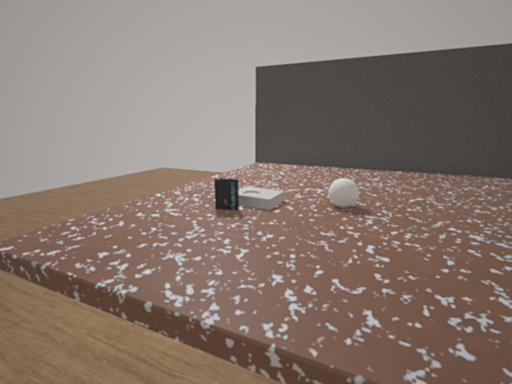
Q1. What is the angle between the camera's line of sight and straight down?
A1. 76°

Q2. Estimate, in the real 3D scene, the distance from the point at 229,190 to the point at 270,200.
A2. 0.081 meters

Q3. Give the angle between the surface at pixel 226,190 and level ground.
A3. 90°

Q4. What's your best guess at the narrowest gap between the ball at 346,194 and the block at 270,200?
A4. 0.091 meters

